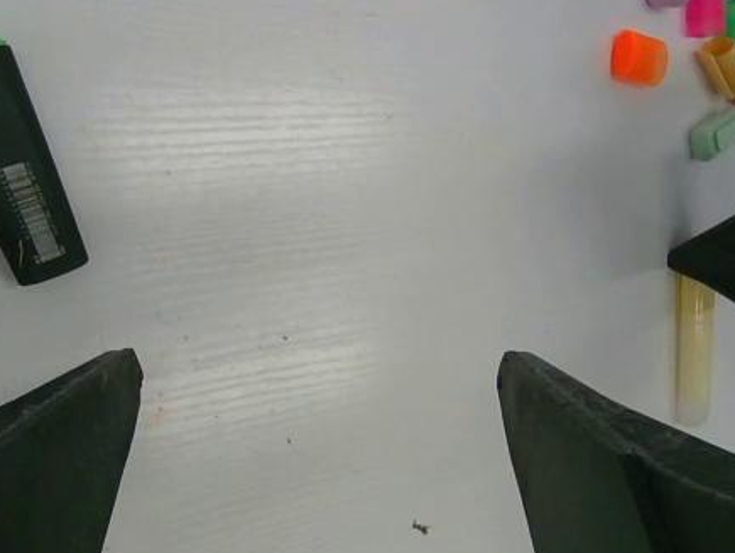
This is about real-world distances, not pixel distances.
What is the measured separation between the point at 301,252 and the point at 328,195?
0.090 feet

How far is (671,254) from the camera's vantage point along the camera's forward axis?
420 millimetres

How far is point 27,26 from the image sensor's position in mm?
214

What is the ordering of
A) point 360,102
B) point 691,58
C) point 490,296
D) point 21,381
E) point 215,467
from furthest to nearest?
point 691,58, point 490,296, point 360,102, point 215,467, point 21,381

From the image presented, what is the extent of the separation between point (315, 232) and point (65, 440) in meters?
0.179

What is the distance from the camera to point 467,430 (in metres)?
0.339

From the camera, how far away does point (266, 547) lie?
0.913 ft

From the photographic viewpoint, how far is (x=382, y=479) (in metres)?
0.311

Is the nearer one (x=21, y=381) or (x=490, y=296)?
(x=21, y=381)

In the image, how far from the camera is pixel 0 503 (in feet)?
0.291

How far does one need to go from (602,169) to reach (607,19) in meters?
0.083

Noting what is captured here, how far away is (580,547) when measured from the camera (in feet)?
0.334

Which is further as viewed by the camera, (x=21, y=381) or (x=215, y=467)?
(x=215, y=467)

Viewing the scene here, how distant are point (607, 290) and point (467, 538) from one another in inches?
6.46

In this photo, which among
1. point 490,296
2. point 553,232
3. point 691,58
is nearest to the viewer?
point 490,296

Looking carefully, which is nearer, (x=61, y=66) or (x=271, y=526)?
(x=61, y=66)

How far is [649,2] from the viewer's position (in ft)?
1.283

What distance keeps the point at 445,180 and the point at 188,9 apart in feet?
0.453

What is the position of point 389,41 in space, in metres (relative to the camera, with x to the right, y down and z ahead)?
(0.010, -0.103, 0.294)

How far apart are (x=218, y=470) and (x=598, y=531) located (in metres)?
0.198

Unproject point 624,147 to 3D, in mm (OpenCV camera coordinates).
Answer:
(149, -75, 391)

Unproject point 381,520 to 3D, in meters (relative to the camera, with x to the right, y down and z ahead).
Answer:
(0.006, 0.116, 0.312)

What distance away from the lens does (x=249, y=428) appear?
27.0cm
